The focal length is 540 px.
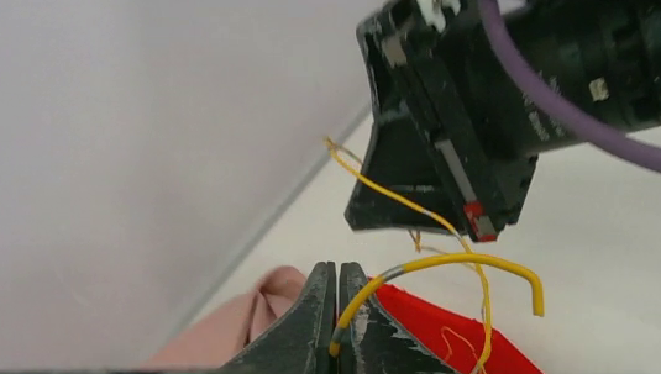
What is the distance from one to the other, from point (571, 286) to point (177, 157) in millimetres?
457

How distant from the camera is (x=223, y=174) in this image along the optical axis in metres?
0.693

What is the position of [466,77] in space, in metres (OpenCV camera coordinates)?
(0.049, -0.039, 0.191)

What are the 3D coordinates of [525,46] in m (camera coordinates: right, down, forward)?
(0.066, -0.048, 0.181)

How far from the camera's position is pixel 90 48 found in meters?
0.540

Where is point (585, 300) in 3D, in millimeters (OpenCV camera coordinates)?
(246, 110, 503)

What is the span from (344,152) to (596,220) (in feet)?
1.148

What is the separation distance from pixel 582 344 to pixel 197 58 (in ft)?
1.665

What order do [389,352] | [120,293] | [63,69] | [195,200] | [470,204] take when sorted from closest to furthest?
[389,352] < [470,204] < [63,69] < [120,293] < [195,200]

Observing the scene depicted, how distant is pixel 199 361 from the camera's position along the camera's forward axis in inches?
21.91

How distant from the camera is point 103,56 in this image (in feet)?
1.804

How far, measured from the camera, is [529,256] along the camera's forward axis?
0.558m

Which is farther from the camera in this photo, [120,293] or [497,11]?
[120,293]

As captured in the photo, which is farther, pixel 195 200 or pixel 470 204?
pixel 195 200

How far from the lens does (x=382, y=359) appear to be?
0.260 ft

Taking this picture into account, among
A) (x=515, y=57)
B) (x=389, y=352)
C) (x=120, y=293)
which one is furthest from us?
(x=120, y=293)

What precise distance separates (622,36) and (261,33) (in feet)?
1.860

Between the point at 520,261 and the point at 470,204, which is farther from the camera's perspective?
the point at 520,261

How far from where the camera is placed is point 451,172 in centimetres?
20.7

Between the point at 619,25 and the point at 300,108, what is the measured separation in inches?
24.28

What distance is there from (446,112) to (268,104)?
54.8 cm

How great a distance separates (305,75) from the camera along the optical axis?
75.5 cm

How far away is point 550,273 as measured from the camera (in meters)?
0.536
